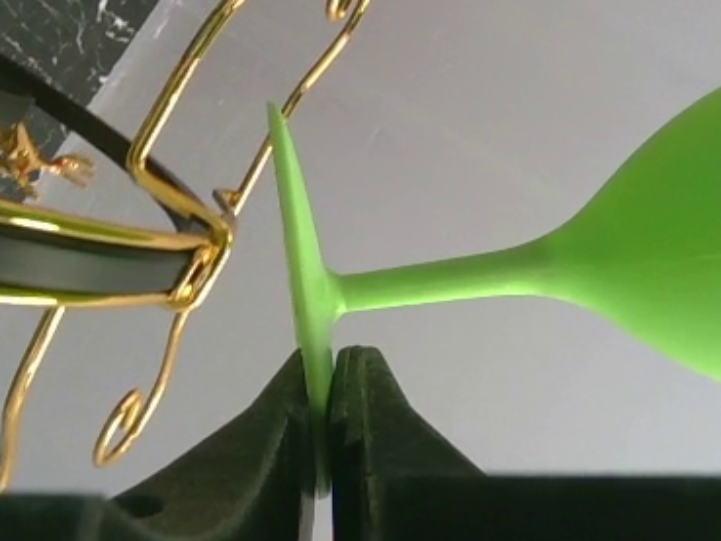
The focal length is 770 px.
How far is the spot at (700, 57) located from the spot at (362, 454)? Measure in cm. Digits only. 76
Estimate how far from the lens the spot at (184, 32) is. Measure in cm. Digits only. 73
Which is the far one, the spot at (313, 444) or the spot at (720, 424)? spot at (720, 424)
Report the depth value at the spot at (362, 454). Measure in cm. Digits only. 9
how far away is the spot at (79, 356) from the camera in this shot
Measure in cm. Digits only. 70
